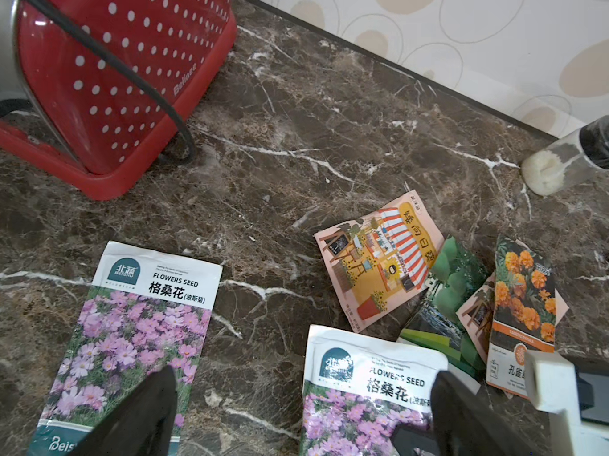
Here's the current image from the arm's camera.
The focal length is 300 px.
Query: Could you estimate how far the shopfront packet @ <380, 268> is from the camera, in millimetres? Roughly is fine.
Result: 362 millimetres
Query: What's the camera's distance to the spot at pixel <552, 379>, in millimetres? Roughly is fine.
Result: 193 millimetres
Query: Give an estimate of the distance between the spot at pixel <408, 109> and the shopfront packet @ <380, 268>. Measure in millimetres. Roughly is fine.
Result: 244 millimetres
